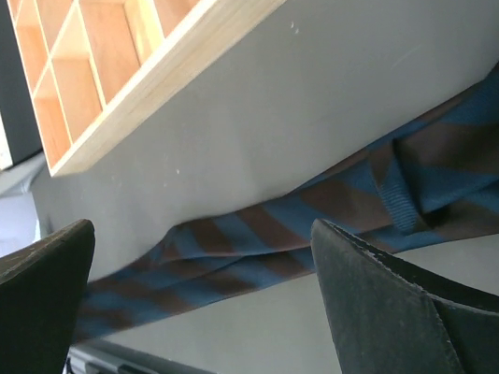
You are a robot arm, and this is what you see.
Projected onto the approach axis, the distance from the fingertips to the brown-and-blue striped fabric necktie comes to 2 cm.
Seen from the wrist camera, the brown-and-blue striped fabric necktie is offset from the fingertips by 10 cm to the right.
